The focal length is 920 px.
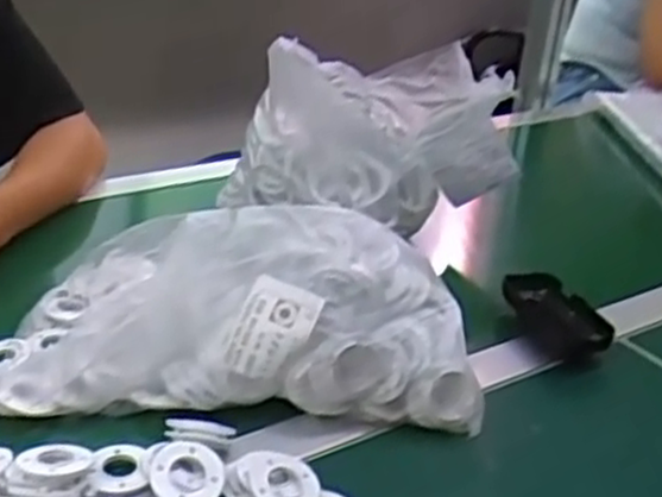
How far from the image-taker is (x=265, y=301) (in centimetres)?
62.3

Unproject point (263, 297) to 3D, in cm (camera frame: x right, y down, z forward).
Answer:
(-4.6, 3.3, 62.4)

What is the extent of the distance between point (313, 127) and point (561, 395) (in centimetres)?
29.4

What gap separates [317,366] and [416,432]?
3.80 inches

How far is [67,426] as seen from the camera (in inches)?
24.68

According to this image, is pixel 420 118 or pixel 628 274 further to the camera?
pixel 628 274

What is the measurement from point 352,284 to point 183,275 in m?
0.131

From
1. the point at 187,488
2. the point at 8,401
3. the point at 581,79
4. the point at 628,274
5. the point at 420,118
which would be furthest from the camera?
the point at 581,79

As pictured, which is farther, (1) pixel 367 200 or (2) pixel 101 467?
(1) pixel 367 200

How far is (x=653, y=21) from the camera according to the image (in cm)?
167.3

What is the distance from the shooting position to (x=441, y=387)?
2.084ft

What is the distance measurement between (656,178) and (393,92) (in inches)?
17.93

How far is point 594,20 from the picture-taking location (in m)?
1.839

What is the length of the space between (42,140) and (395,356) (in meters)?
0.454

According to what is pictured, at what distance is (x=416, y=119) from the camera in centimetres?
88.8

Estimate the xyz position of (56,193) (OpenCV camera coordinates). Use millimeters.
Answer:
(-263, -53, 878)

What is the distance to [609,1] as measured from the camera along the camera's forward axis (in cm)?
180.1

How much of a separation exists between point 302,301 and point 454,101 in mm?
326

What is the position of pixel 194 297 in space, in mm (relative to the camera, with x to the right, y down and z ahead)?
(-100, 36, 672)

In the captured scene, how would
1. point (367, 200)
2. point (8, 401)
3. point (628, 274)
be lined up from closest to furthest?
point (8, 401)
point (367, 200)
point (628, 274)

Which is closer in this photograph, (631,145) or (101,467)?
(101,467)

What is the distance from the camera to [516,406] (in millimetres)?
688

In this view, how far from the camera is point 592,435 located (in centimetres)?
68.5
